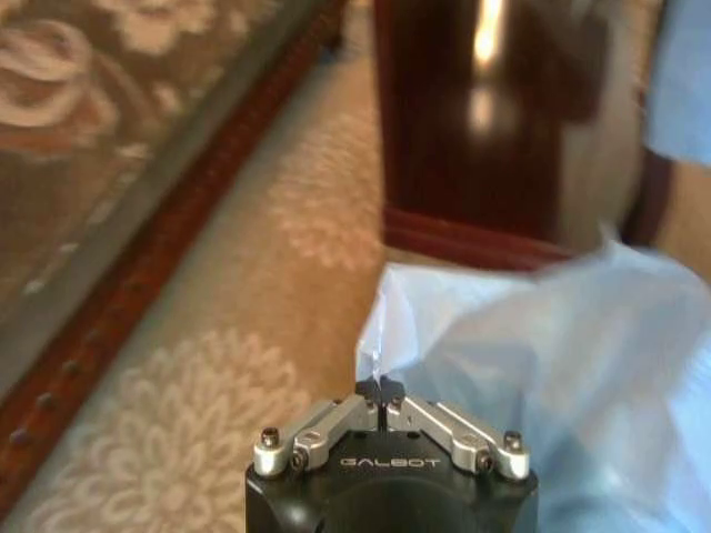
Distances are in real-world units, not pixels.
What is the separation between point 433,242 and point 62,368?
0.60 m

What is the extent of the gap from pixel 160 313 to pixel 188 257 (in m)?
0.11

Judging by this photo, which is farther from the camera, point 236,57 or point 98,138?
point 236,57

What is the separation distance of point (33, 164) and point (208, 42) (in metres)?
0.28

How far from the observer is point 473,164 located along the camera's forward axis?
1.892 ft

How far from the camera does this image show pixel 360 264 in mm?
712

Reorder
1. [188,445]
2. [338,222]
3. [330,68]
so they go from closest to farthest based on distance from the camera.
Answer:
[188,445], [338,222], [330,68]

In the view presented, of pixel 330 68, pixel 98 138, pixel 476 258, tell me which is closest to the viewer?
pixel 98 138

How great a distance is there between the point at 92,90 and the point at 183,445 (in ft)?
1.30

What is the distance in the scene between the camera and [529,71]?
483 millimetres

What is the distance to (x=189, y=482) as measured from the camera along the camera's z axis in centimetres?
53.7

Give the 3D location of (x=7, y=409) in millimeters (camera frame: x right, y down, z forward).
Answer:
(-444, 132, 451)

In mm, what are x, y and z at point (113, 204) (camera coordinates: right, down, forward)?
(-318, -63, 462)

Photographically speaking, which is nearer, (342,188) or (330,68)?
(342,188)

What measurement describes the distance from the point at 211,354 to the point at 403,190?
0.41 metres

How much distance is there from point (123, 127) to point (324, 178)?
46.1 centimetres

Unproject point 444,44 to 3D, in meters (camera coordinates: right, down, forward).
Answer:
(0.116, -0.233, 0.497)

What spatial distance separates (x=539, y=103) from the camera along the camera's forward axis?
1.646 feet

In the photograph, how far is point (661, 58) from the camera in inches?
12.47

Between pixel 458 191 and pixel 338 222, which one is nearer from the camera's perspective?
pixel 458 191

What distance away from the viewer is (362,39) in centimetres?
121.5

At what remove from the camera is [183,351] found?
65.8 centimetres

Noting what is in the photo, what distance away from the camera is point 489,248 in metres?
0.64
